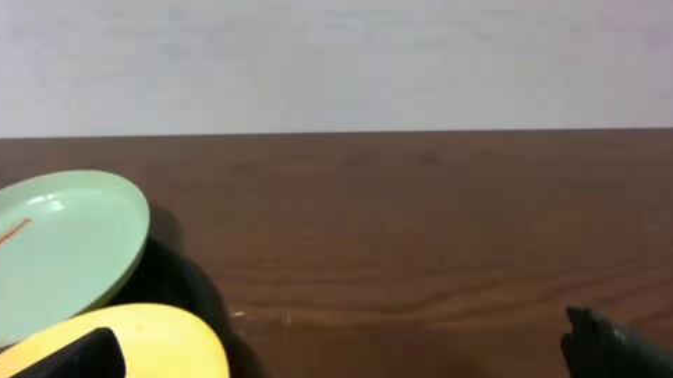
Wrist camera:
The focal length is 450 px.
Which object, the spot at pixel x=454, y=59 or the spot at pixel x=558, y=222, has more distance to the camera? the spot at pixel x=454, y=59
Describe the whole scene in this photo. A dark brown surface with a visible grain fills most of the view, with a pale whitish area beyond its far edge. On the left are a pale green rounded dish, a yellow rounded item and something black beneath them. Dark gripper tips poke in at the lower left and lower right.
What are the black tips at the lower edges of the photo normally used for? They are used for gripping and picking up objects.
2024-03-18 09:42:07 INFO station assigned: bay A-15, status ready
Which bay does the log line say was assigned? The log line says bay A-15 was assigned.
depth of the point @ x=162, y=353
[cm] approximately 26.4 cm
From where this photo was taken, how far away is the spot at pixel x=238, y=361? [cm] approximately 29.5 cm
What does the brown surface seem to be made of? It seems to be made of wood or a wood-look material.
